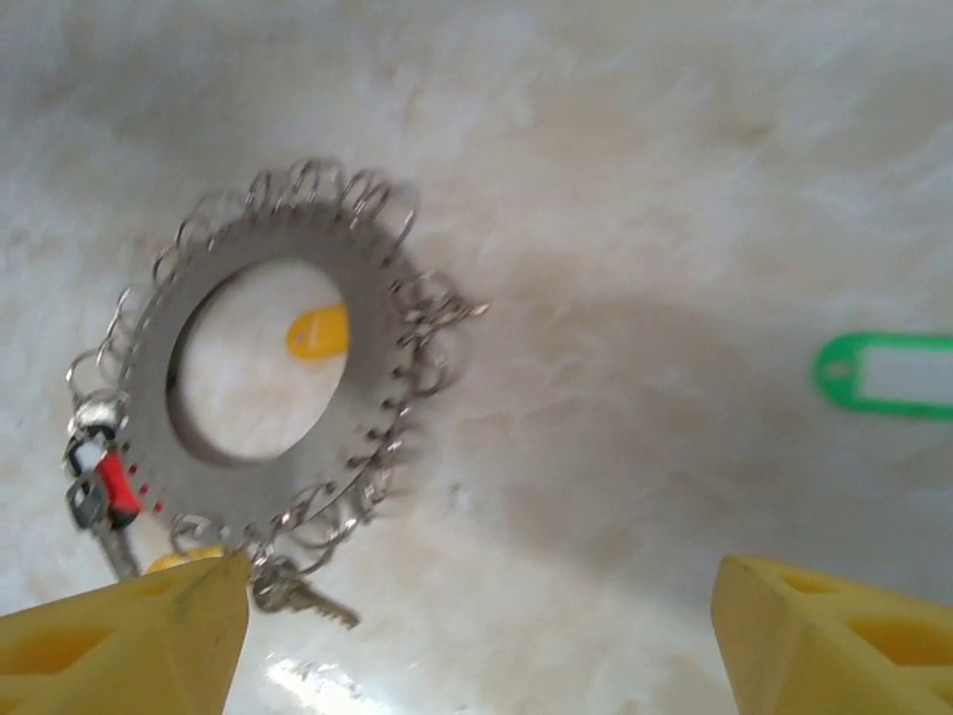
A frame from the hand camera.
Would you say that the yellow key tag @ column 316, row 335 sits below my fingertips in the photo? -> no
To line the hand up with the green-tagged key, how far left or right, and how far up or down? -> right by 108 mm and up by 0 mm
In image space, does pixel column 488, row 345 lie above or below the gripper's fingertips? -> above
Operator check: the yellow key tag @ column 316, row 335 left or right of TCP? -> left
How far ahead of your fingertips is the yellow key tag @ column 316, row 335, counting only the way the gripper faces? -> 137 mm
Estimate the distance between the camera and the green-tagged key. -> 161 mm
